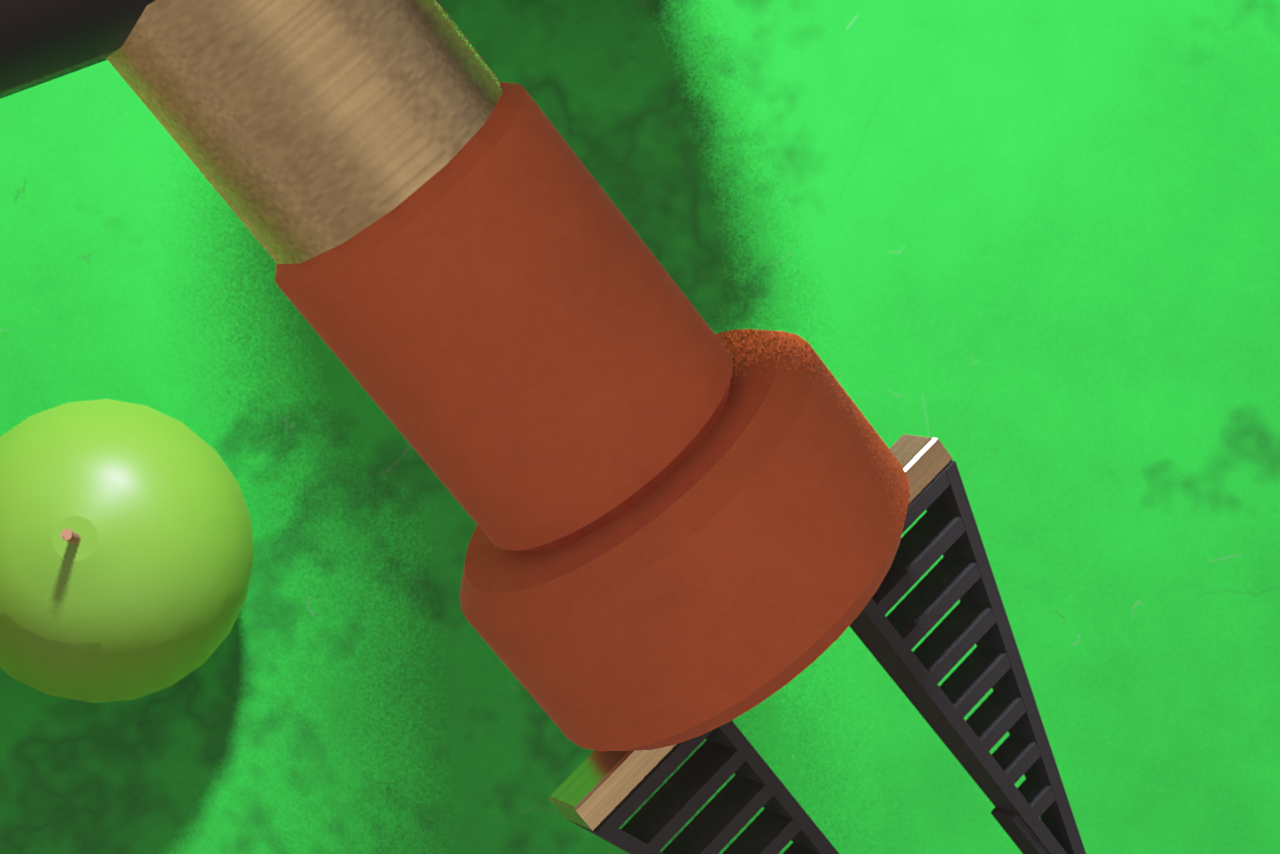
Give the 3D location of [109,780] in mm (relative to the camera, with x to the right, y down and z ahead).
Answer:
(-127, 85, 702)

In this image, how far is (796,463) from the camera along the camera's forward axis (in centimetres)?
49.8

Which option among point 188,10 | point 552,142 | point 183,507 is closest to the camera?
point 188,10

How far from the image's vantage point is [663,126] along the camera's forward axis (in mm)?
723

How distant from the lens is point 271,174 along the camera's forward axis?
0.48m

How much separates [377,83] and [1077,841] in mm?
208

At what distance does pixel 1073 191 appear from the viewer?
721 mm

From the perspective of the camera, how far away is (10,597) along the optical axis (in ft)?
2.12

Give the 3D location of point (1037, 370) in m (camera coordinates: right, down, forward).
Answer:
(0.097, -0.014, 0.716)

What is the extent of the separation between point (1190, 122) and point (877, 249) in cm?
8.4

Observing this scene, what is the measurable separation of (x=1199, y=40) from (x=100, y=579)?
29.9cm

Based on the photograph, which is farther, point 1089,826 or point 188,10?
point 1089,826

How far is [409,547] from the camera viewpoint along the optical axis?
0.71 meters

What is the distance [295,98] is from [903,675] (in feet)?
0.54

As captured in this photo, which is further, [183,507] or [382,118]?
[183,507]

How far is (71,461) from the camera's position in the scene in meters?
0.65

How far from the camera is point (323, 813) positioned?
70.1 cm

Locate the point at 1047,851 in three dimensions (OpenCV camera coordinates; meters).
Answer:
(0.079, 0.082, 0.566)

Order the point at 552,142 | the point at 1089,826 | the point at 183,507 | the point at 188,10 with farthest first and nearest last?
the point at 1089,826 → the point at 183,507 → the point at 552,142 → the point at 188,10

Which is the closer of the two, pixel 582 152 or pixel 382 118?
pixel 382 118

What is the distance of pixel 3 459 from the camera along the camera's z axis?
2.155 feet

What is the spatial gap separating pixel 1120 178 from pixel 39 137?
26.6 centimetres

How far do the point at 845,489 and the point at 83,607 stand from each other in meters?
0.21
